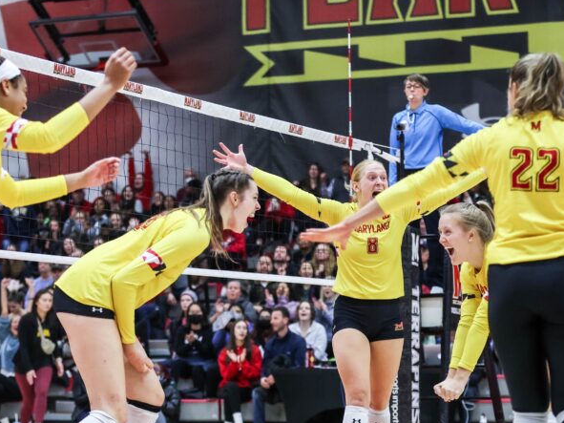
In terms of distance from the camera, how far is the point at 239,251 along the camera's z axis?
616 inches

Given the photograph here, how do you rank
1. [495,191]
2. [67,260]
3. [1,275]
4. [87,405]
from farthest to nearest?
[1,275] > [87,405] > [67,260] > [495,191]

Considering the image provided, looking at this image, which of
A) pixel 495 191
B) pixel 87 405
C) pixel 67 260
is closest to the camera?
pixel 495 191

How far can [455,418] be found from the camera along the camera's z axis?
44.2 feet

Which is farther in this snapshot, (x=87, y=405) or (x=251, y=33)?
(x=251, y=33)

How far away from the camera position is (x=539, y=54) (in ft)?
14.9

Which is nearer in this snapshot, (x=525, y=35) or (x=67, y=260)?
(x=67, y=260)

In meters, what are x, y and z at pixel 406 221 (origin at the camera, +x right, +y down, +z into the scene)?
(0.81, 0.06, 7.36)

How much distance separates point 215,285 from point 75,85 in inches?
178

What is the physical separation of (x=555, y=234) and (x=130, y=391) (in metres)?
2.37

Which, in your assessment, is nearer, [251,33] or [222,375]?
[222,375]

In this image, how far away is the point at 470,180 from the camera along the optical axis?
17.8 ft

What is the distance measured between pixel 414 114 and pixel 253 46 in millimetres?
8228

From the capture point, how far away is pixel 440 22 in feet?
60.7

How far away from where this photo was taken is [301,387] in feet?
43.4

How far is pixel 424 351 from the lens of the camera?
39.0ft

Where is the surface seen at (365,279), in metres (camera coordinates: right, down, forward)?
(0.52, 0.42, 7.04)

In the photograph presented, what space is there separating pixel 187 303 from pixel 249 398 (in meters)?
1.70

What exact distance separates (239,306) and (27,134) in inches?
420

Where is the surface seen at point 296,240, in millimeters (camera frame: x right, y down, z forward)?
(202, 408, 15996)

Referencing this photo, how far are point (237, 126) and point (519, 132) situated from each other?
1430 centimetres

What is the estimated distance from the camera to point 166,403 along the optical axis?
46.2 ft

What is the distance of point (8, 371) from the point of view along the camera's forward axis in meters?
15.3
